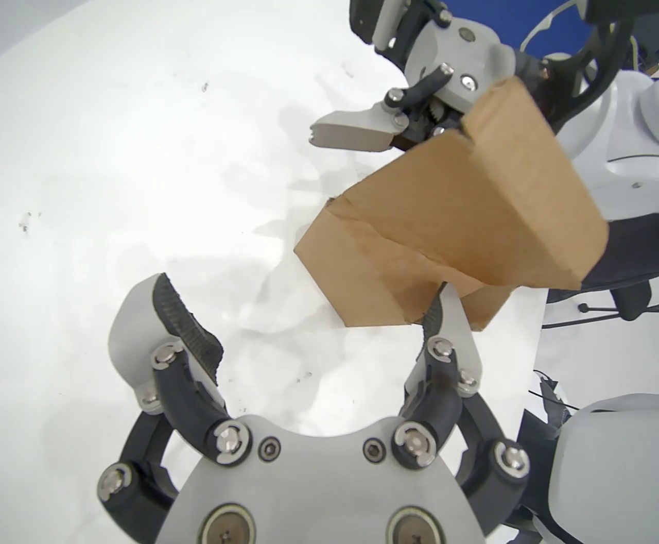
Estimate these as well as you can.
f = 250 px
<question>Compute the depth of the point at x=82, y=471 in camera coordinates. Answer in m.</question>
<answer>It's roughly 0.134 m from the lens.</answer>
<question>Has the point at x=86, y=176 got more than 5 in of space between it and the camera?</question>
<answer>Yes.</answer>
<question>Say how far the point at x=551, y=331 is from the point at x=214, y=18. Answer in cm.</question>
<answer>The distance is about 184.6 cm.</answer>
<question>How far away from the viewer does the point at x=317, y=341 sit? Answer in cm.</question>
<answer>Close to 19.8 cm.</answer>
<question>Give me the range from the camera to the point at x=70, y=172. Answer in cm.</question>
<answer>I'd say 16.3 cm.</answer>
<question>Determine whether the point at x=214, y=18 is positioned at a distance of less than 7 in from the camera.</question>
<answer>No.</answer>
